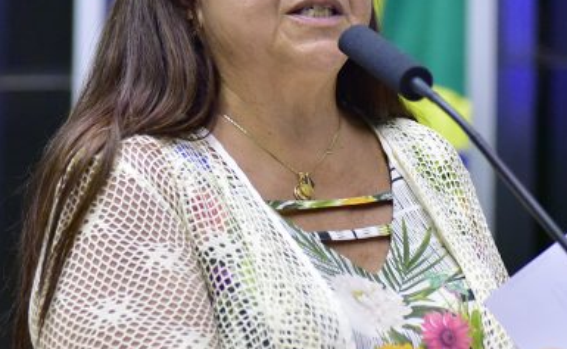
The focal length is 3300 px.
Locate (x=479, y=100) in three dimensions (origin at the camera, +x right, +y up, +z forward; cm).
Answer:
(50, 19, 850)

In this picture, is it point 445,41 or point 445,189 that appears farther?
point 445,41

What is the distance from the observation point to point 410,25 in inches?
341

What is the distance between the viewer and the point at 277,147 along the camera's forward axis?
13.9 feet

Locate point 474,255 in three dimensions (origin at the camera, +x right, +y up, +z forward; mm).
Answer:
(247, -105, 4259)

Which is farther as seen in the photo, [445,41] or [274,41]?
[445,41]

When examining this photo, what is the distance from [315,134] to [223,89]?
0.56 feet

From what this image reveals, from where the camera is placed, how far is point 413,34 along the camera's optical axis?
8.63 m

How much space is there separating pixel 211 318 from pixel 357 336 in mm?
229

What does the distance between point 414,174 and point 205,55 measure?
0.35m

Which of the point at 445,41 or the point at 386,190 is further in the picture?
the point at 445,41

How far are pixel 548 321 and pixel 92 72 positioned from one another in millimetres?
1029

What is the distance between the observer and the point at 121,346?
3555 millimetres

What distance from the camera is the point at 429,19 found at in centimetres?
863

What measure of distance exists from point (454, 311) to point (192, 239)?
41 cm

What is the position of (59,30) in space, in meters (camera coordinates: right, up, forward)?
(-0.60, 0.39, 8.89)

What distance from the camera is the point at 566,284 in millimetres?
3397

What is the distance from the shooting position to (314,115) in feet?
14.3

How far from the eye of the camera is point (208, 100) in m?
4.16

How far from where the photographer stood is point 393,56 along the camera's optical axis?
3.52m

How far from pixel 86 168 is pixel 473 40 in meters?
4.77
